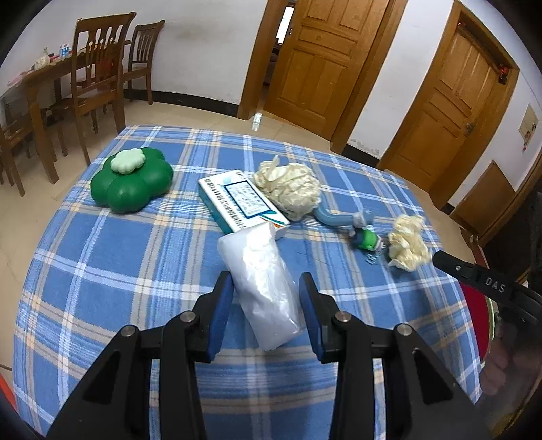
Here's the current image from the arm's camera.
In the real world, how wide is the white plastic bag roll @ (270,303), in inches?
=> Maybe 1.2 in.
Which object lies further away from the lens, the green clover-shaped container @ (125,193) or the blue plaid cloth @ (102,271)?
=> I'd go with the green clover-shaped container.
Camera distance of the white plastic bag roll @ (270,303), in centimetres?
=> About 9.7 cm.
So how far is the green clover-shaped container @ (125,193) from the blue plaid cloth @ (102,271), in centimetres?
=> 7.3 cm
